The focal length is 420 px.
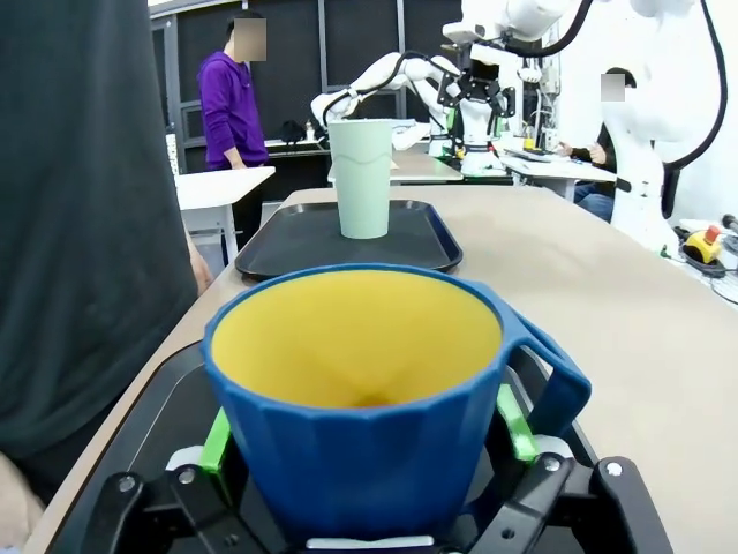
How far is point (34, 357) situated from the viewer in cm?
24.1

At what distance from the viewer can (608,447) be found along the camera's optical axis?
198mm

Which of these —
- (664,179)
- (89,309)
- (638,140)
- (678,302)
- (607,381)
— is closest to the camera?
(607,381)

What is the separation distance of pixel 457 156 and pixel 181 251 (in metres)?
1.996

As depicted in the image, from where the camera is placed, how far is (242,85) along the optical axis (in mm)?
2095

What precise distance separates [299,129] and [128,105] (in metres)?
3.852

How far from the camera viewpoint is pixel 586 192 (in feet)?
7.568

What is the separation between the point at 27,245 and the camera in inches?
9.12

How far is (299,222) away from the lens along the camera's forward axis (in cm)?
62.9

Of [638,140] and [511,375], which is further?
[638,140]

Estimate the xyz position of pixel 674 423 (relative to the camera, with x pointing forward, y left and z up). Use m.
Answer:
(0.205, -0.195, -0.089)

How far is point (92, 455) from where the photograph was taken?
18.7 centimetres

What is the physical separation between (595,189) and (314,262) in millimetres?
2364

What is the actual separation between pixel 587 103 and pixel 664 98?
350.8 cm

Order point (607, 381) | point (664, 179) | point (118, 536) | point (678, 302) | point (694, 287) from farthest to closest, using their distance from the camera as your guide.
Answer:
point (664, 179) > point (694, 287) > point (678, 302) > point (607, 381) > point (118, 536)

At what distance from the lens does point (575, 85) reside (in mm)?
3585

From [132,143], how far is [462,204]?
57.5 cm

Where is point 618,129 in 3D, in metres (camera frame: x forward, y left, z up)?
(0.763, -0.553, 0.339)

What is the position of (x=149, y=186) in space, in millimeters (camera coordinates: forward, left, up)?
(361, 213, 94)

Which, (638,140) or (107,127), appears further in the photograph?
(638,140)

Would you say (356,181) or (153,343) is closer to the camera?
(153,343)

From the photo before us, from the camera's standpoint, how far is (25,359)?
0.773ft
